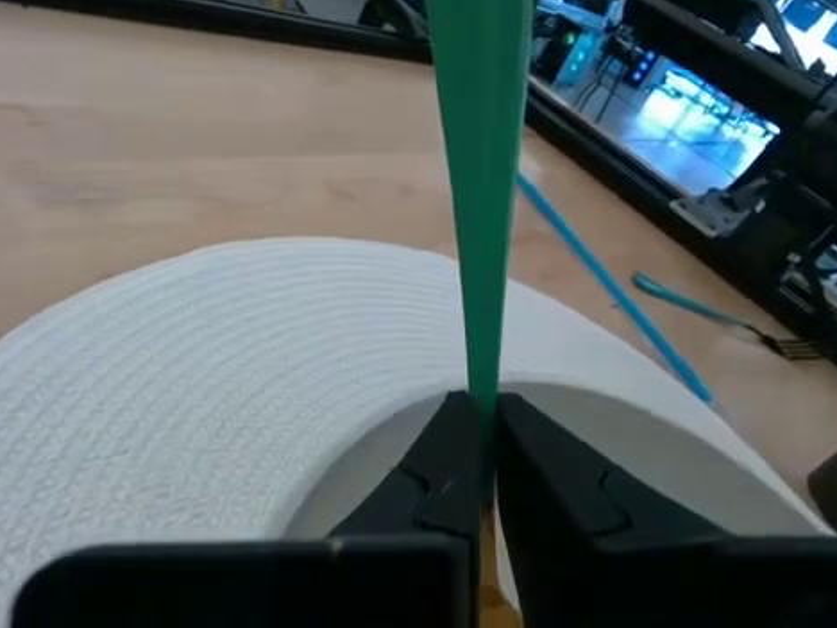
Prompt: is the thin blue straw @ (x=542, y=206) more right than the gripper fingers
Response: Yes

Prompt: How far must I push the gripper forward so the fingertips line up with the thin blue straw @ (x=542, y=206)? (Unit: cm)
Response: ~34.4 cm

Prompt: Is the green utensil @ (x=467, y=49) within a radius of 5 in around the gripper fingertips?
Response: Yes

